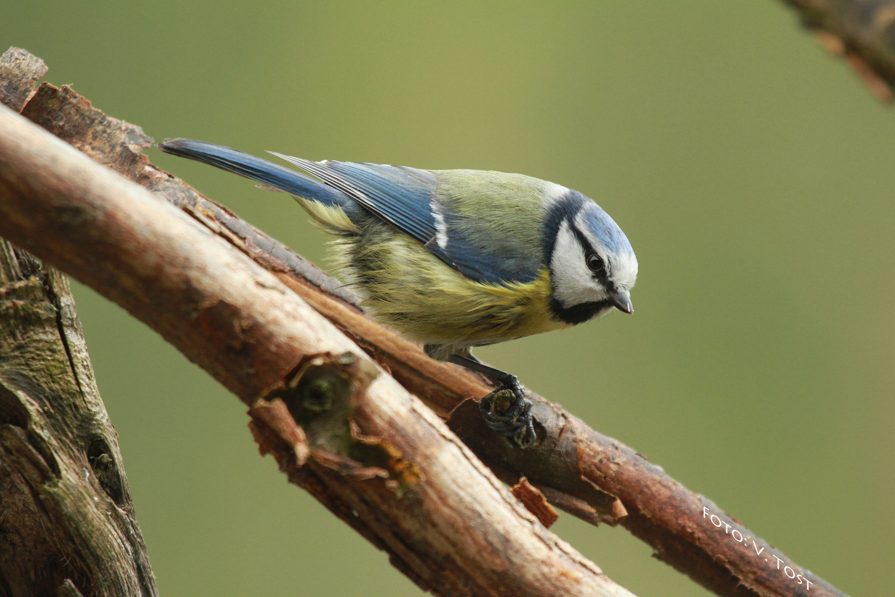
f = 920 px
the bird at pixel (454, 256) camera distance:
21 centimetres
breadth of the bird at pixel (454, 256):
4 centimetres
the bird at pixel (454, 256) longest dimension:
12 centimetres
